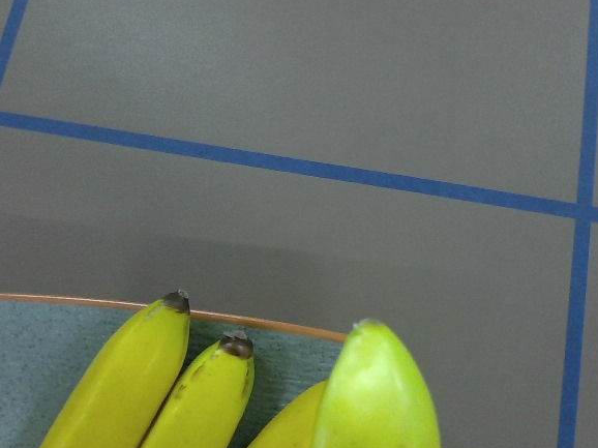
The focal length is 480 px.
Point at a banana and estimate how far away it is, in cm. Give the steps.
Location: (95, 435)
Opposite edges: (81, 380), (151, 420)
Apparent size = √((151 - 81)² + (420 - 380)²) = 81 px
Real size ≈ 3.6 cm
Depth = focal length × real size / apparent size = 480 × 3.6 / 81 = 21.3 cm
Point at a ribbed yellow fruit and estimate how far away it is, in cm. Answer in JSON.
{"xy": [376, 434], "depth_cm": 12.8}
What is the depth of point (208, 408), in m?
0.211
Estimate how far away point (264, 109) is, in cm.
32.6
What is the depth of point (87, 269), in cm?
30.7
